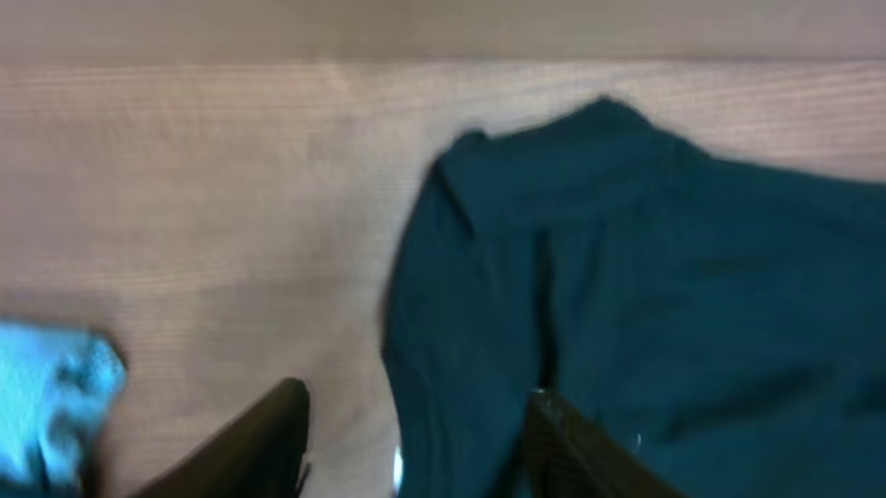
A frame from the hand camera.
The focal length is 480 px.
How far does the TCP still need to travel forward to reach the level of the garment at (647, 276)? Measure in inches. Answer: The garment at (647, 276): 8.0 in.
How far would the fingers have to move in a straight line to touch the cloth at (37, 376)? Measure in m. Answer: Looks like 0.295 m.
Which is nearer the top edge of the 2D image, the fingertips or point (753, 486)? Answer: The fingertips are nearer the top of the 2D image than point (753, 486).
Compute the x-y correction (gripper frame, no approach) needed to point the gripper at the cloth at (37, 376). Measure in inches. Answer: To line the gripper up with the cloth at (37, 376) in its own frame, it should move 8.9 in to the left and 4.9 in down.
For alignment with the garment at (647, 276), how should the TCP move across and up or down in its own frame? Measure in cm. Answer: It's 15.3 cm to the right and 9.3 cm down in the gripper's frame.
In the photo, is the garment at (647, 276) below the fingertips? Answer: No.
